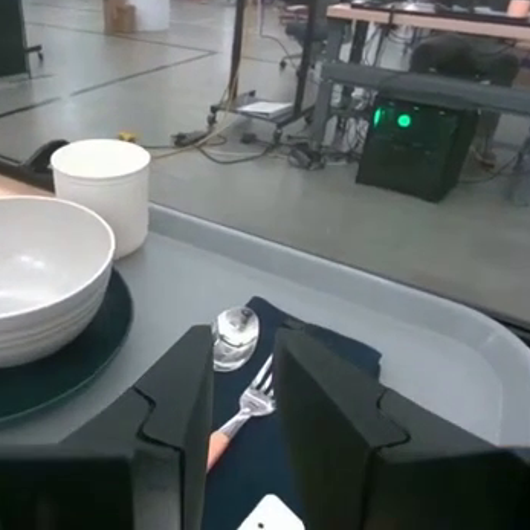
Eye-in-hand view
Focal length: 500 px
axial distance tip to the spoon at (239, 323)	23.3 cm
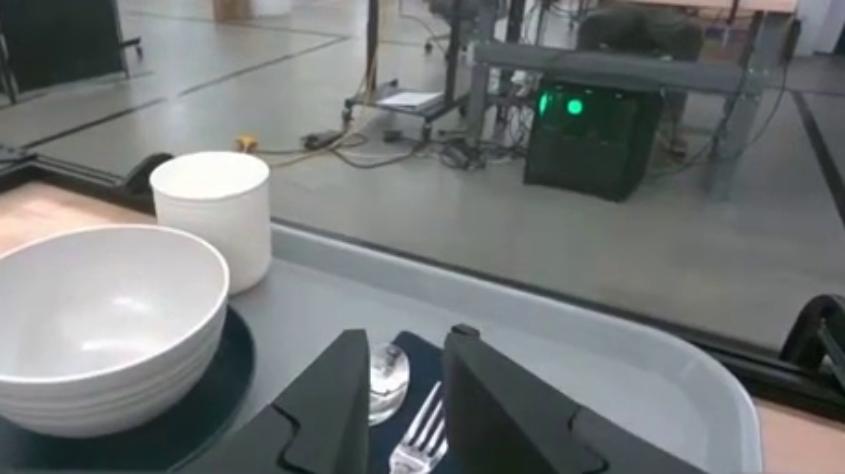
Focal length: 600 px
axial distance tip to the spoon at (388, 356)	23.2 cm
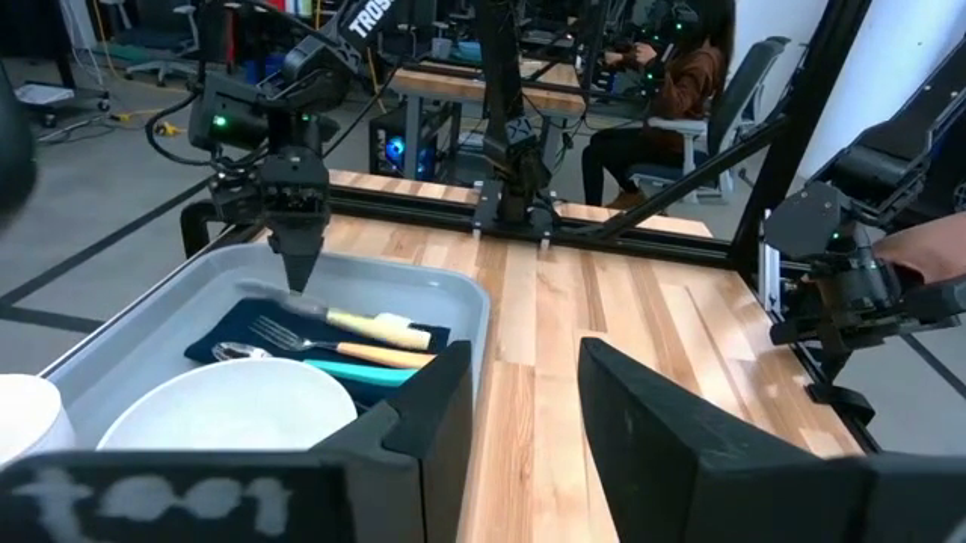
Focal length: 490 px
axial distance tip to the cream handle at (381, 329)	36.5 cm
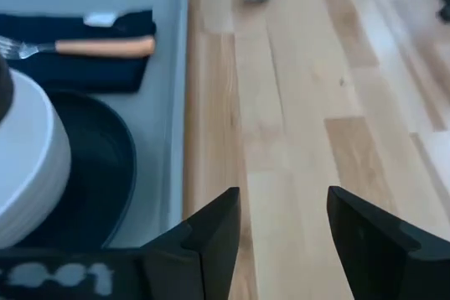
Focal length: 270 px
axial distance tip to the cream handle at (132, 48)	22.6 cm
